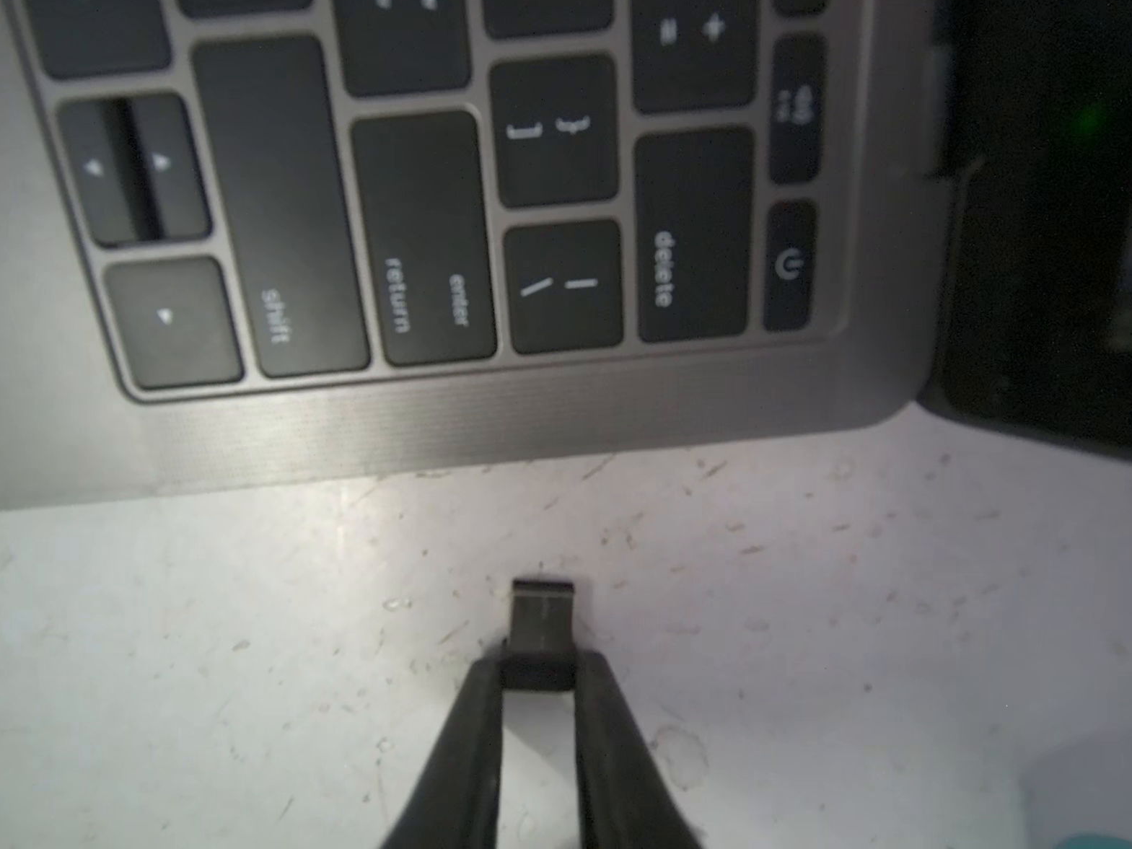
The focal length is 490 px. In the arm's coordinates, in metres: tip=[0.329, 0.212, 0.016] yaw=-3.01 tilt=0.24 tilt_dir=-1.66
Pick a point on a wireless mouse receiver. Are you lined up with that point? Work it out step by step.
Wireless mouse receiver: at (542, 620)
Spot straight below the gripper: (534, 683)
Gap right in the image ≈ 0.002 m
Gap up in the image ≈ 0.013 m
Image right, in the arm's axes = (cos(yaw), sin(yaw)) = (cos(-3.01), sin(-3.01)) = (-0.991, -0.131)
Image up, in the arm's axes = (-sin(yaw), cos(yaw)) = (0.131, -0.991)
Move = gap right × image right + gap up × image up = 0.002 × (-0.991, -0.131) + 0.013 × (0.131, -0.991) = (0.000, -0.013) m
Goal = tip + move = (0.329, 0.212) + (0.000, -0.013) = (0.329, 0.199) m
Distance to move = √(0.000² + (-0.013)²) = 0.013 m
Lined up (within 0.02 m)? 0.013 < 0.02, so yes
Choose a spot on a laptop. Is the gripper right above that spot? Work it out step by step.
Laptop: at (373, 425)
Spot straight below the gripper: (534, 683)
Gap right in the image ≈ -0.026 m
Gap up in the image ≈ 0.051 m
Image right, in the arm's axes = (cos(yaw), sin(yaw)) = (cos(-3.01), sin(-3.01)) = (-0.991, -0.131)
Image up, in the arm's axes = (-sin(yaw), cos(yaw)) = (0.131, -0.991)
Move = gap right × image right + gap up × image up = -0.026 × (-0.991, -0.131) + 0.051 × (0.131, -0.991) = (0.032, -0.047) m
Goal = tip + move = (0.329, 0.212) + (0.032, -0.047) = (0.361, 0.165) m
Distance to move = √(0.032² + (-0.047)²) = 0.057 m
Lined up (within 0.02 m)? 0.057 ≥ 0.02, so no
